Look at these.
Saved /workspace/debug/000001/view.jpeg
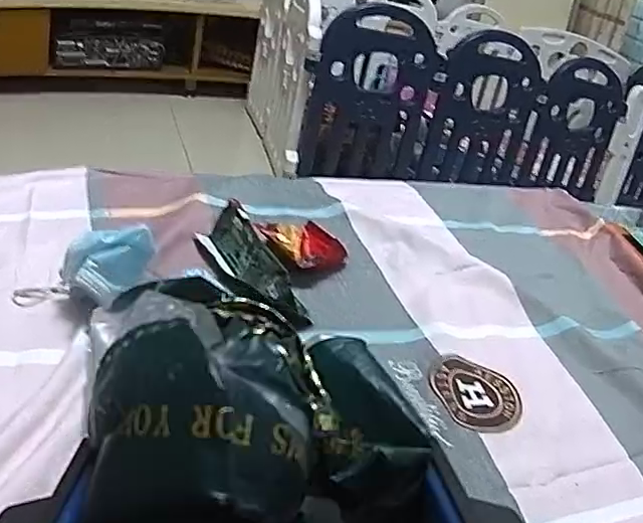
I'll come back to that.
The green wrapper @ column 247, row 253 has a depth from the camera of 0.523m.
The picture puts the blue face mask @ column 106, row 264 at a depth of 0.427m.
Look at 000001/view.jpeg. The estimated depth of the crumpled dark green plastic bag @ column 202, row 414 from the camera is 0.094m.
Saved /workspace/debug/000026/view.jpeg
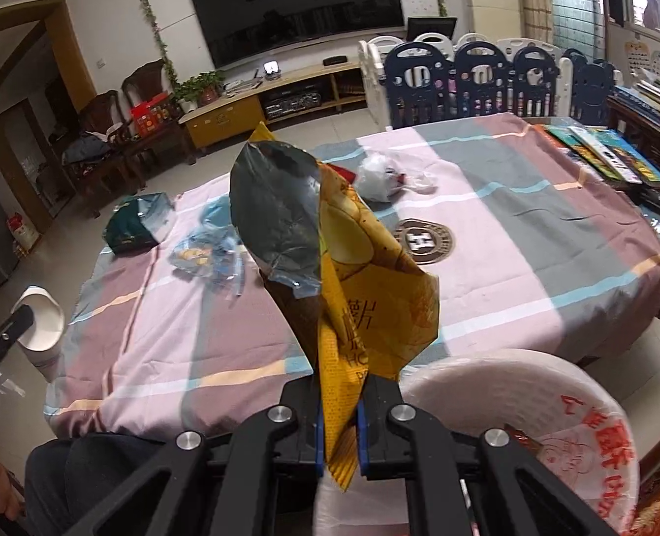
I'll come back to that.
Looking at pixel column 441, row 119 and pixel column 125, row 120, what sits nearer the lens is pixel column 441, row 119.
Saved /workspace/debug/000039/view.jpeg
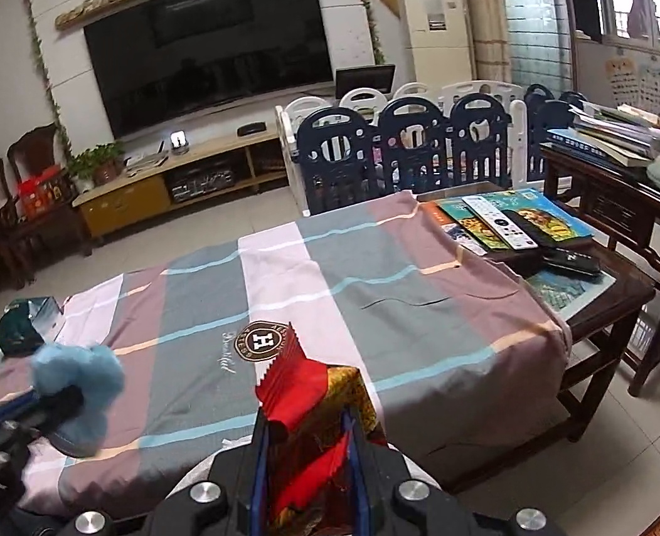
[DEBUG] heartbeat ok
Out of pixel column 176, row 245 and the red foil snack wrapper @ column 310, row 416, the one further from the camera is pixel column 176, row 245.
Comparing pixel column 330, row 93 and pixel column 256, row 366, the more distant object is pixel column 330, row 93.
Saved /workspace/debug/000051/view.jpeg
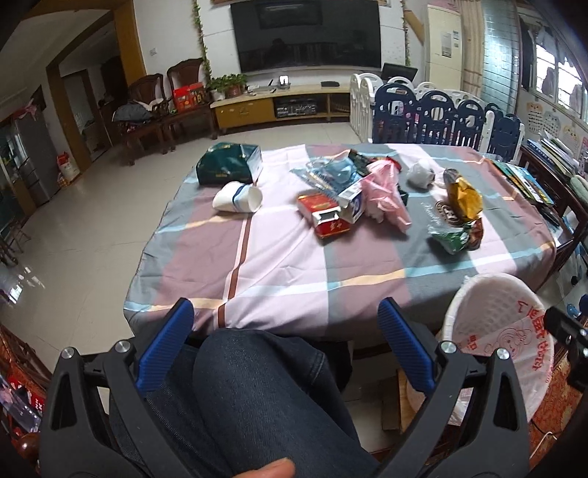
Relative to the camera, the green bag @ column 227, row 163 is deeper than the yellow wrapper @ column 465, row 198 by 0.186m.
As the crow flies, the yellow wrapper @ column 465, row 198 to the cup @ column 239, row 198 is 0.485m.
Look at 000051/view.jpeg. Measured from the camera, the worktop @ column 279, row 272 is 0.352m away.
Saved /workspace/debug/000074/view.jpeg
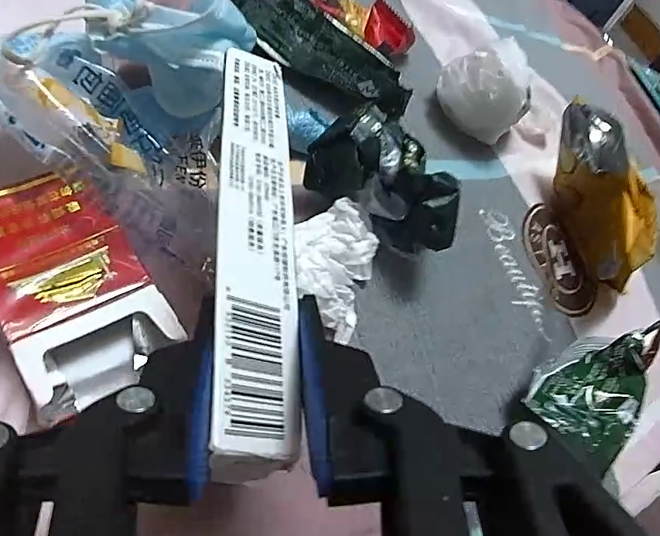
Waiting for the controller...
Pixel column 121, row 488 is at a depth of 0.059m.
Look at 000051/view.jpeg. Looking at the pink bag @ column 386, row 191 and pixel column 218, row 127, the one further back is pixel column 218, row 127.
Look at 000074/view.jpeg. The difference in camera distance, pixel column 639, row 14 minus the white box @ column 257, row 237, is 2.222m.
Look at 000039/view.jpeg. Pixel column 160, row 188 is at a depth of 2.338m.
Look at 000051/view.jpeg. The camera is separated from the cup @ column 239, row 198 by 0.458m.
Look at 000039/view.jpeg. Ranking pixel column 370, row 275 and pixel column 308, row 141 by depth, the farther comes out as pixel column 308, row 141.
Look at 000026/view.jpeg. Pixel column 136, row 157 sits 2.274m from the camera.
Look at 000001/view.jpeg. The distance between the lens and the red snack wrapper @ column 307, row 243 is 0.553m.
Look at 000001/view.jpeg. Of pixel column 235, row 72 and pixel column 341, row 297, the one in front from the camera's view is pixel column 341, row 297.
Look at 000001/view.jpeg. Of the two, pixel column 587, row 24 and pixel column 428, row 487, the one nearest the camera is pixel column 428, row 487.
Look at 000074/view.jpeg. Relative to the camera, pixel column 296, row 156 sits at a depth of 0.247m.
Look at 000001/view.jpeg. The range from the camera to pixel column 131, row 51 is 2.247m.
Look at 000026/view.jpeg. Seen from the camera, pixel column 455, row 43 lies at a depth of 1.977m.
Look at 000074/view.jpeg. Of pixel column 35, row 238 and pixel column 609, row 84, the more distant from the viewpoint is pixel column 609, row 84.
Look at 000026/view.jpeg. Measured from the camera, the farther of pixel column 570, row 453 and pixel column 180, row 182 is pixel column 180, row 182.
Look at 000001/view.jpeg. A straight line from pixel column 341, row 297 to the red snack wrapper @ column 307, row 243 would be 0.056m long.
